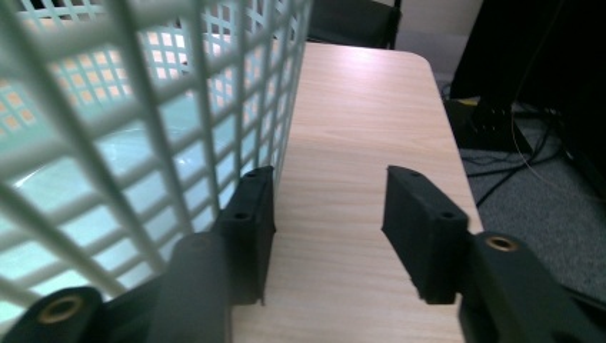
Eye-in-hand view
The depth at the point at 495,260 is 0.061 metres.
The 3D distance between the point at 325,75 and the point at 499,276 comes to 0.297 metres.
The real-world distance between the point at 123,142 and the point at 326,35 is approximately 0.832 metres.
The point at 499,276 has a depth from the camera of 0.057 metres.
From the point at 119,159 to the point at 349,210 it is 0.174 metres.
The distance between the lens and the point at 349,210 is 0.212 metres.
Comparing the point at 123,142 with the point at 326,35, the object at greater depth is the point at 326,35.
